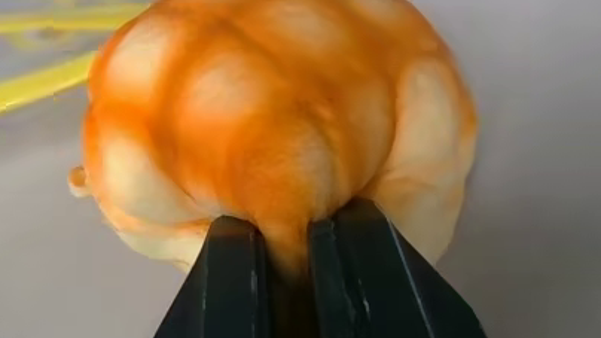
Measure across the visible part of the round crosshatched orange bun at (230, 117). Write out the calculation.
Physical span ≈ 6.7 cm
Endpoints: (84, 116), (476, 121)
Span in pixels = √((476 − 84)² + (121 − 116)²) = 392 px
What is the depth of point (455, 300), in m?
0.066
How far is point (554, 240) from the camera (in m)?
0.120
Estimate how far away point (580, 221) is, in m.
0.122
